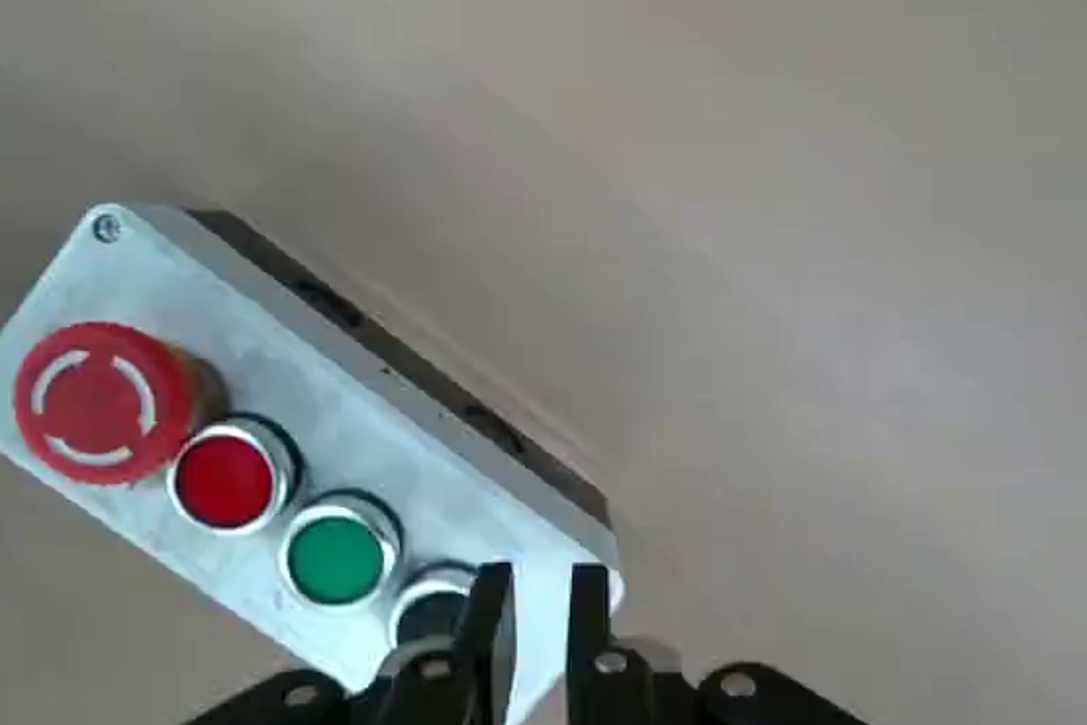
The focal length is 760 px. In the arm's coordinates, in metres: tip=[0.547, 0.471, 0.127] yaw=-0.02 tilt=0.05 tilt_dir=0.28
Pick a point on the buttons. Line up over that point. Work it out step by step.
Buttons: pixel (226, 483)
Where the gripper would land: (549, 514)
Error right in the picture: about -0.078 m
Error up in the picture: about 0.014 m
Picture right, in the arm's axes = (cos(yaw), sin(yaw)) = (cos(-0.02), sin(-0.02)) = (1.000, -0.020)
Picture up, in the arm's axes = (-sin(yaw), cos(yaw)) = (0.020, 1.000)
Move = error right * picture right + error up * picture up = -0.078 * (1.000, -0.020) + 0.014 * (0.020, 1.000) = (-0.078, 0.016) m
New position = tip + move = (0.547, 0.471) + (-0.078, 0.016) = (0.469, 0.487) m
Length of the move = sqrt((-0.078)^2 + 0.016^2) = 0.080 m
Lined up before moving (within 0.02 m)? 0.080 >= 0.02, so no
